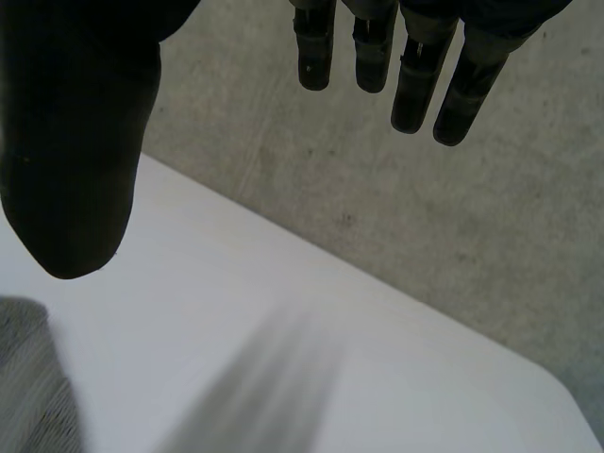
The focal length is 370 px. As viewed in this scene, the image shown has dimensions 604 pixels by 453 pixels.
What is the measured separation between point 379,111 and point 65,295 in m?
0.505

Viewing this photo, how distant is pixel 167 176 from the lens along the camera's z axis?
0.705 m

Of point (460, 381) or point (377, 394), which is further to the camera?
point (460, 381)

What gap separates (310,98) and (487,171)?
312 mm

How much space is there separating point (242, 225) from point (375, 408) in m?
0.375

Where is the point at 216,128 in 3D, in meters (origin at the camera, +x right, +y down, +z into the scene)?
(-0.155, -0.179, 0.702)

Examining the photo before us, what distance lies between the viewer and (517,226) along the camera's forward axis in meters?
0.589

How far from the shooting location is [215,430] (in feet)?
0.927

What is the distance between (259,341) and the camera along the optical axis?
392mm

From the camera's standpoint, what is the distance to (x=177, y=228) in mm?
547

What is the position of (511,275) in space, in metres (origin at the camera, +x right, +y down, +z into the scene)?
(0.351, 0.085, 0.610)

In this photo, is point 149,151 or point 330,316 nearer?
point 330,316

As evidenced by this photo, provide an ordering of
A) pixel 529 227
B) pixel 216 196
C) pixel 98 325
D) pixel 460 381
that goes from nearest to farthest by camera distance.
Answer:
1. pixel 98 325
2. pixel 460 381
3. pixel 529 227
4. pixel 216 196

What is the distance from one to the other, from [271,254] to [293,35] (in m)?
0.367

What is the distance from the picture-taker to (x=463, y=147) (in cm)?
58.3

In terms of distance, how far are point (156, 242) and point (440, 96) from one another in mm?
471

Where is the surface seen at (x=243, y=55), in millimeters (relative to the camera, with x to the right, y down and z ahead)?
(-98, -296, 652)

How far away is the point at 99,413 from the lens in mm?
259

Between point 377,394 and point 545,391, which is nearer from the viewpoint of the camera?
point 377,394

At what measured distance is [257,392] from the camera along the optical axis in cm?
33.2

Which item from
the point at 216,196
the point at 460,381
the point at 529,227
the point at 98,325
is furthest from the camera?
the point at 216,196

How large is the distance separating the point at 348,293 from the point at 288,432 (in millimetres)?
292

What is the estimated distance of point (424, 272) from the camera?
652 mm
